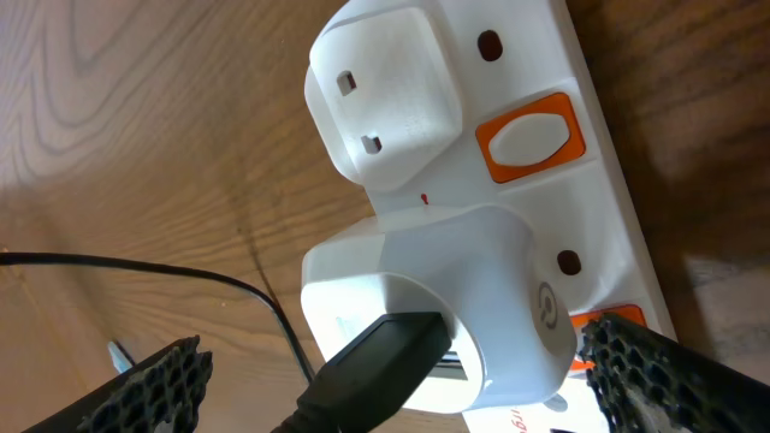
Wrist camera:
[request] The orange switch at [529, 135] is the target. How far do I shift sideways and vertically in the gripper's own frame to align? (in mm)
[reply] 34 millimetres to the right, then 51 millimetres up
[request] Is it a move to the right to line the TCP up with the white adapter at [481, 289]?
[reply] yes
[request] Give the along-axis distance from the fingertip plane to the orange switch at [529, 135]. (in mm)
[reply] 17 millimetres
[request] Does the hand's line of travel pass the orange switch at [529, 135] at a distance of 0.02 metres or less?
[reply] no
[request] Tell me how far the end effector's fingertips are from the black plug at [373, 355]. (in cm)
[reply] 2.7 centimetres
